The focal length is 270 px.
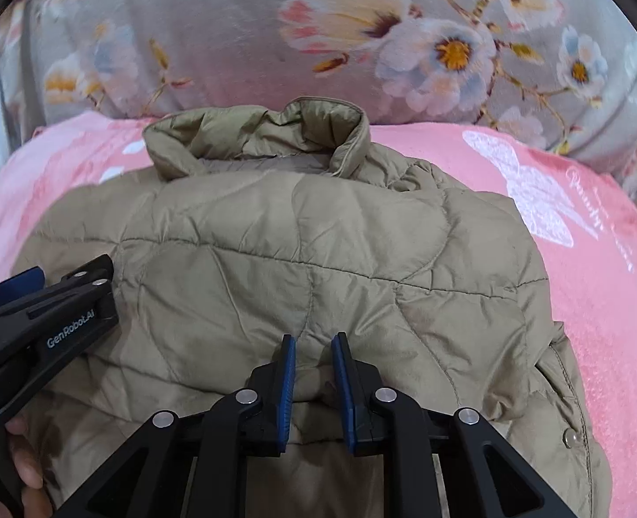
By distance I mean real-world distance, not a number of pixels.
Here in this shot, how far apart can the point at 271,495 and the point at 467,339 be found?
11.3 centimetres

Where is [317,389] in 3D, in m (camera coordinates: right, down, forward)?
(0.000, 0.055, 0.106)

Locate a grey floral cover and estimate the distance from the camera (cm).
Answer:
(355, 47), 30.1 cm

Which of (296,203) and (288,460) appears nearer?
(288,460)

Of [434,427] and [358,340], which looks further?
[358,340]

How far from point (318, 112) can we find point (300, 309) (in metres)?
0.19

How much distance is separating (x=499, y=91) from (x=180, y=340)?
577 millimetres

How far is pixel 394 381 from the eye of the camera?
0.10 m

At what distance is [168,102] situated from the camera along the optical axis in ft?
1.30

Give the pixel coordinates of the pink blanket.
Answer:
(597, 289)

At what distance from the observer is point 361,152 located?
0.702 ft

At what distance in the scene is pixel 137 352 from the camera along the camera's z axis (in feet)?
0.35

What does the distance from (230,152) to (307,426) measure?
0.28 meters

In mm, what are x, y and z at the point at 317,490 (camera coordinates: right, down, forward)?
(0, 92, 80)

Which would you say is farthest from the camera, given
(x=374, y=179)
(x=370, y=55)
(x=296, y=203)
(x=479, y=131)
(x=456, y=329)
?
(x=479, y=131)

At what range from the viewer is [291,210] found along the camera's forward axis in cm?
14.8

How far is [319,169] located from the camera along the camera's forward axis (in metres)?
0.27

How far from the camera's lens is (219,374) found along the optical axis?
0.346 ft

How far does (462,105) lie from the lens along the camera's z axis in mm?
386
